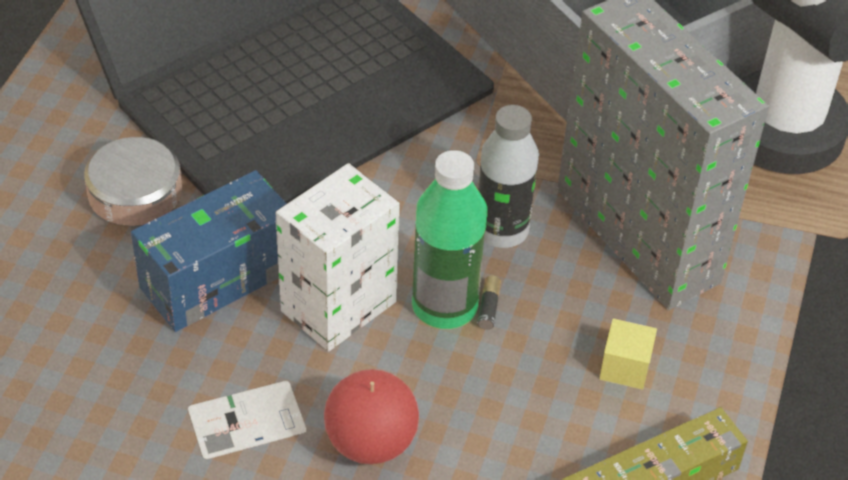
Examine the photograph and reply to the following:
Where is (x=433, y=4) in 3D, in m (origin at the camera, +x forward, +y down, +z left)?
(1.688, -0.242, -0.010)

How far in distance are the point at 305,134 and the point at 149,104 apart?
154 millimetres

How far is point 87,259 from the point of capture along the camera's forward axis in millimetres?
1448

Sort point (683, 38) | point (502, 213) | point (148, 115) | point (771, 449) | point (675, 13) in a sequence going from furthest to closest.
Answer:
point (771, 449) → point (675, 13) → point (148, 115) → point (502, 213) → point (683, 38)

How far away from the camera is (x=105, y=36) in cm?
154.5

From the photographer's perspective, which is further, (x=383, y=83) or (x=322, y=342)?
(x=383, y=83)

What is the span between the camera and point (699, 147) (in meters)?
1.286

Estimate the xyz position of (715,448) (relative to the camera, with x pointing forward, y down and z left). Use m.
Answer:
(1.288, 0.164, -0.229)

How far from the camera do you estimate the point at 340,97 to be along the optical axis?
5.171 ft

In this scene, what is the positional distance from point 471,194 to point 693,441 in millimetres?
262

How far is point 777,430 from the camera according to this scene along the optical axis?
8.198ft

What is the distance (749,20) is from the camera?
5.046 feet

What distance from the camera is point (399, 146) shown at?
1.552 metres

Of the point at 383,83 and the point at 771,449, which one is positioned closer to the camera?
the point at 383,83

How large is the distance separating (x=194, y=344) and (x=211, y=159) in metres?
0.206

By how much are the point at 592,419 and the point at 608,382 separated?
4.1 cm

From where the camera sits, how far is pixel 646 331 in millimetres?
1369
